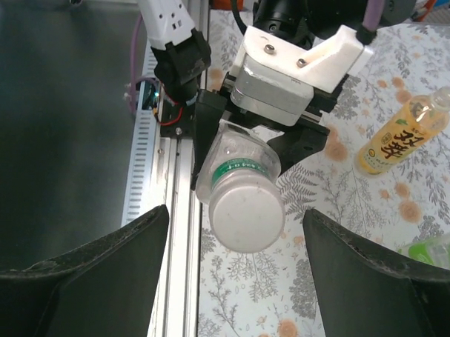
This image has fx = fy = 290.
If a function returns true when its first argument is nearer the camera, does `check(the white cap located at (246, 207), the amber-yellow bottle located at (424, 116))` return true?
Yes.

Sorting objects by depth in ascending order, with depth measured from the camera, which comes last, the amber-yellow bottle located at (424, 116) or the white cap located at (246, 207)?
The amber-yellow bottle.

Splitting the image down the middle, would the left piece hold less or more of the amber-yellow bottle located at (424, 116) than the right piece?
Less.

A scan reads the image's pixels row by row starting from the bottom. Which does it reach first, the amber-yellow bottle located at (424, 116) or the white cap located at (246, 207)?
The white cap.

If the white cap located at (246, 207) and the amber-yellow bottle located at (424, 116) were swept rightward together in the camera's view, which of the white cap located at (246, 207) or the amber-yellow bottle located at (424, 116) would be at the back, liable to be bumped from behind?
The white cap.

